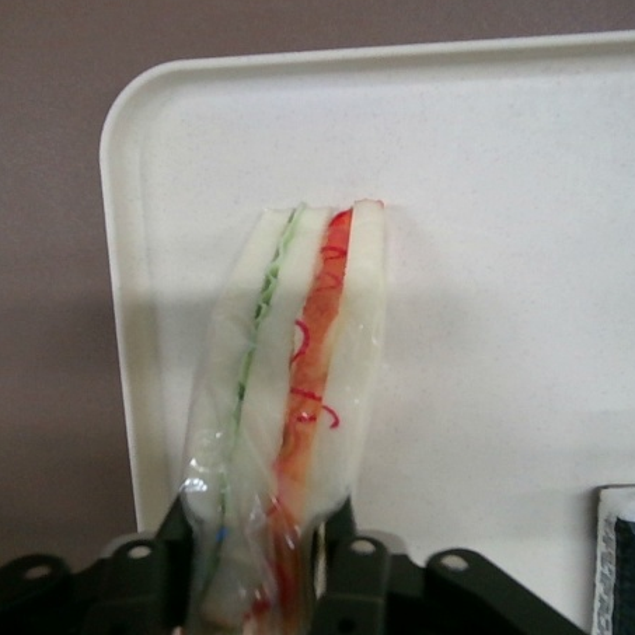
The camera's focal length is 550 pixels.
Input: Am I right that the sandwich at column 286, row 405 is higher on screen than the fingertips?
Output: yes
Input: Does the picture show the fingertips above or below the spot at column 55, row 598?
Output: above
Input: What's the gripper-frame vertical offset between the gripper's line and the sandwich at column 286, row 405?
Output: 3.4 cm up
